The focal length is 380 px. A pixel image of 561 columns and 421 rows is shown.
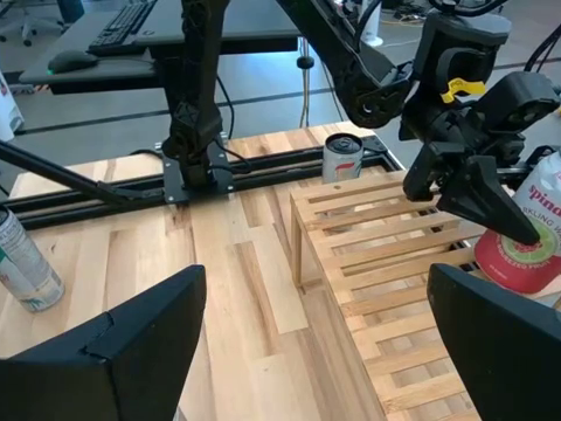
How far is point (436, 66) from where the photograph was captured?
36.7cm

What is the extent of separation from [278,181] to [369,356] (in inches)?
18.53

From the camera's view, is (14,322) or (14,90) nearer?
(14,322)

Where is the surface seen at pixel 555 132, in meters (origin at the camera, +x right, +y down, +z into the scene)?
(1.784, -0.503, 2.394)

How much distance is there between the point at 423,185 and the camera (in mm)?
326

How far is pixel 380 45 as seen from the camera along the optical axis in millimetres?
3550

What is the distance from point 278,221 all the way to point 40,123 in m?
2.676

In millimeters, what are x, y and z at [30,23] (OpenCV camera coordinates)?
(-2815, -2104, 4250)

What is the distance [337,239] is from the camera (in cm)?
39.0

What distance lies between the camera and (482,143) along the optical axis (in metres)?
0.339

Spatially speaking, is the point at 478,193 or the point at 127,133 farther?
the point at 127,133

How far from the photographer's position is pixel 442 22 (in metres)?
0.346

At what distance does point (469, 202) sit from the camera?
1.051 ft

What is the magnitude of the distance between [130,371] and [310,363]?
435 millimetres

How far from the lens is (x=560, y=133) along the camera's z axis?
93.70 inches

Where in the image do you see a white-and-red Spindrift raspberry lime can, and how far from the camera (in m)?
[541, 216], 0.277 m

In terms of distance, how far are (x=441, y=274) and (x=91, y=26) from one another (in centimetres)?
143.9

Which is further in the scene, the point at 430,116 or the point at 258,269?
the point at 258,269
